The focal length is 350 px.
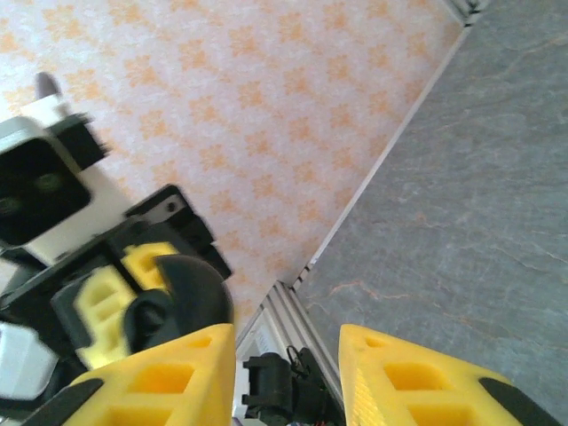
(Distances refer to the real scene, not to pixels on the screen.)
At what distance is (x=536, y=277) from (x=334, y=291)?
34.0cm

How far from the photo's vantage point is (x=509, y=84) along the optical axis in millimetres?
533

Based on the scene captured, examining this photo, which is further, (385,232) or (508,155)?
(385,232)

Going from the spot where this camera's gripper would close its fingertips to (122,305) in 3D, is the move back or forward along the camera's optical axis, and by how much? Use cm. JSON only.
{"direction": "forward", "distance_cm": 4.8}

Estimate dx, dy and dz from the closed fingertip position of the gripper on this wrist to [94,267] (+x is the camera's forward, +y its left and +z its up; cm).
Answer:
(7.0, 9.2, 0.8)

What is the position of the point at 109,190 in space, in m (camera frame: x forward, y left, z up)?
(0.182, 0.094, 0.010)

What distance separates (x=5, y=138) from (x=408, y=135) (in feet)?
2.147

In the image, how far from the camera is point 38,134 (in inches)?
5.34

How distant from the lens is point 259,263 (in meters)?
0.806

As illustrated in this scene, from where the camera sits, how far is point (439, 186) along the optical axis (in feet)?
1.832

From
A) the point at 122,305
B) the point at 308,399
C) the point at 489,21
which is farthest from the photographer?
the point at 489,21

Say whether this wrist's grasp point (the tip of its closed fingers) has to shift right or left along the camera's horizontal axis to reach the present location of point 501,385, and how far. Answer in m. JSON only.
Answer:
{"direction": "right", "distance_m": 0.038}

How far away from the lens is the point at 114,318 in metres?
0.137

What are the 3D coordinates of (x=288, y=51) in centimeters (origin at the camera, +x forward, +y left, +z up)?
(65.8, -0.2, 30.3)

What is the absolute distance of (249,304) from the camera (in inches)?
32.98

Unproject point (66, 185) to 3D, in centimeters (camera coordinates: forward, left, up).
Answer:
(15.0, 9.7, 1.1)

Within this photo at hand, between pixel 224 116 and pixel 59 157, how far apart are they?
1.786 feet

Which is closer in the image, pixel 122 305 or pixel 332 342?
pixel 122 305

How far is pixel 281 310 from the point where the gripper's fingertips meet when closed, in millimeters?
700

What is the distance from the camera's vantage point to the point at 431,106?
659mm

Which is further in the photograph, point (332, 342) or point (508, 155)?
point (332, 342)

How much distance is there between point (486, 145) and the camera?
51.9 centimetres

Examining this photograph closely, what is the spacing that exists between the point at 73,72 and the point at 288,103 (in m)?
0.377

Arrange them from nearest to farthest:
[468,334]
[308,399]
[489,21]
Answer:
[468,334], [308,399], [489,21]

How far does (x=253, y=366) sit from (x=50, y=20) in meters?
0.606

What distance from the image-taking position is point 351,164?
0.789m

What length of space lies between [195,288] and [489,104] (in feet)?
1.943
